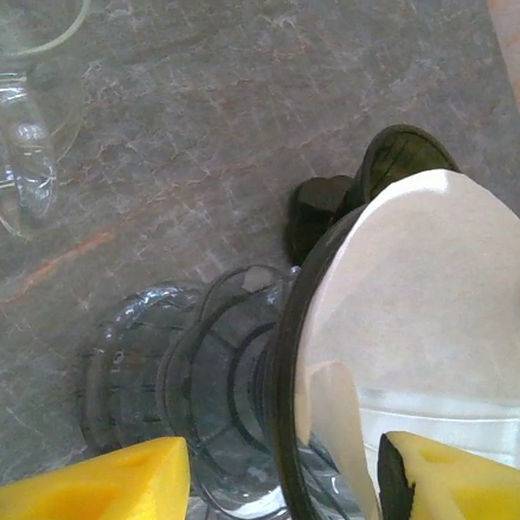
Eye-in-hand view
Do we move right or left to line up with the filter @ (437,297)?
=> right
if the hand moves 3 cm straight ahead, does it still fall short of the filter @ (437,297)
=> yep
